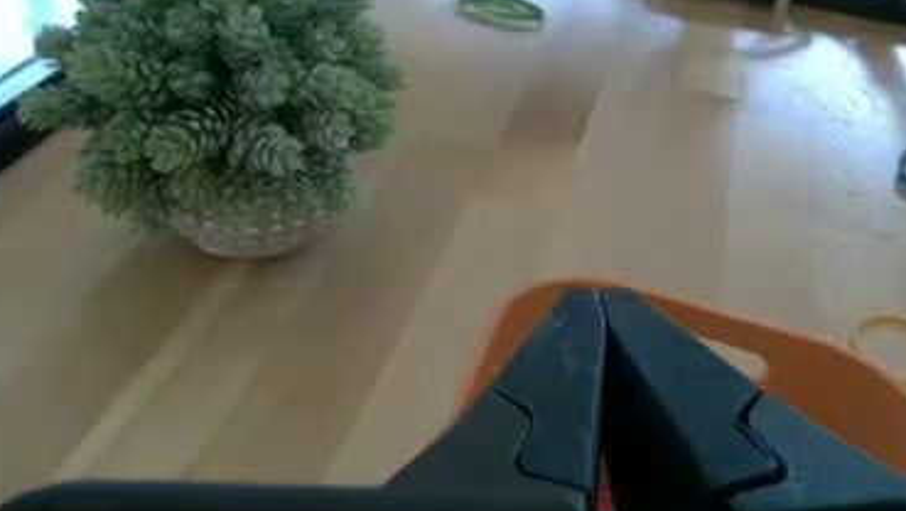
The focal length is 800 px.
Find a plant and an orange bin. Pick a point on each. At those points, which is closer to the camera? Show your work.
Plant: at (229, 84), depth ≈ 31.5 cm
Orange bin: at (840, 389), depth ≈ 26.6 cm
Compare the depths: 26.6 < 31.5
Answer: orange bin
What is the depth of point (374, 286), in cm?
38.3
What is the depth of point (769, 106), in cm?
55.3
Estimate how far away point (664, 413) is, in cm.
7.1
